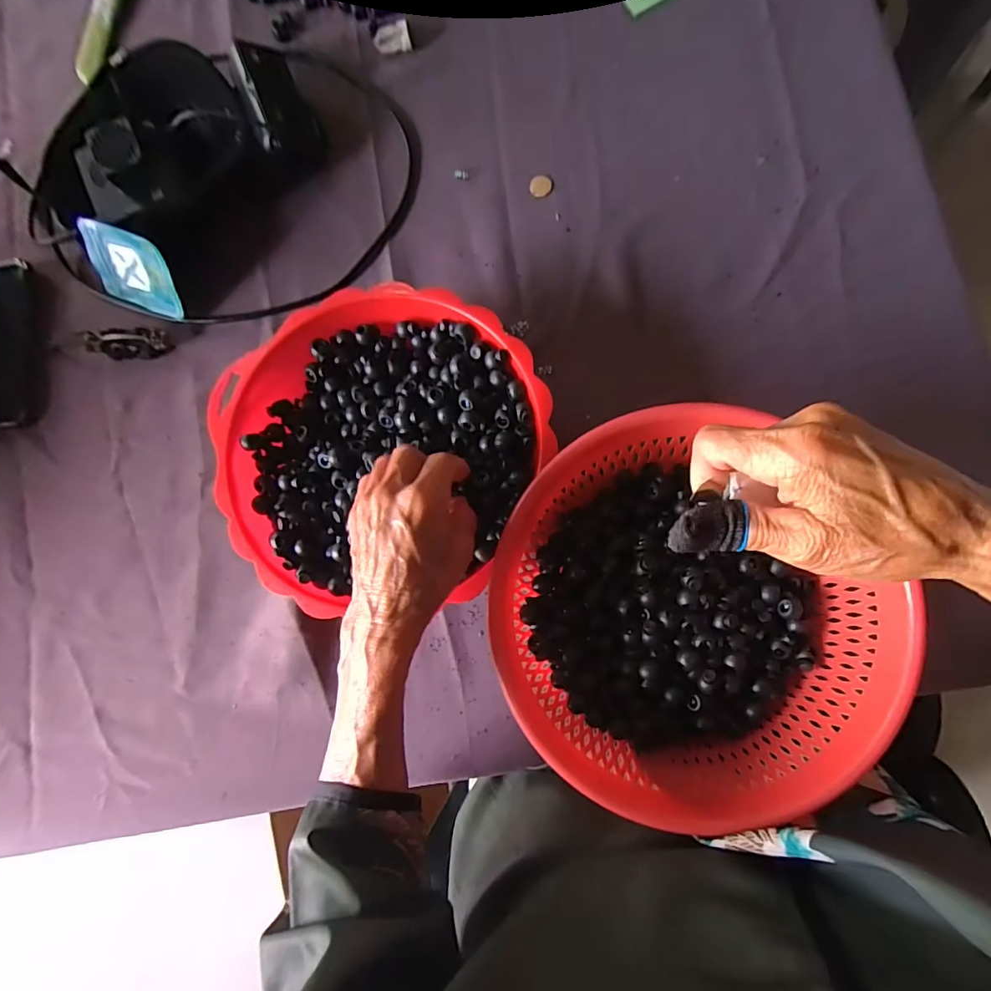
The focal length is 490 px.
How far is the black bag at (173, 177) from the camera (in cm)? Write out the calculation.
Edges: (30, 234), (287, 63)
True size ≈ 28.2 cm
Size in the image = √((287 − 30)² + (234 − 63)²) = 309 px
Depth = focal length × true size / size in the image = 490 × 28.2 / 309 = 44.7 cm
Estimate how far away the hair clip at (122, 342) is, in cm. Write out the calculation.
Edges: (83, 346), (173, 342)
True size ≈ 8.3 cm
Size in the image = √((173 − 83)² + (346 − 342)²) = 90 px
Depth = focal length × true size / size in the image = 490 × 8.3 / 90 = 45.2 cm
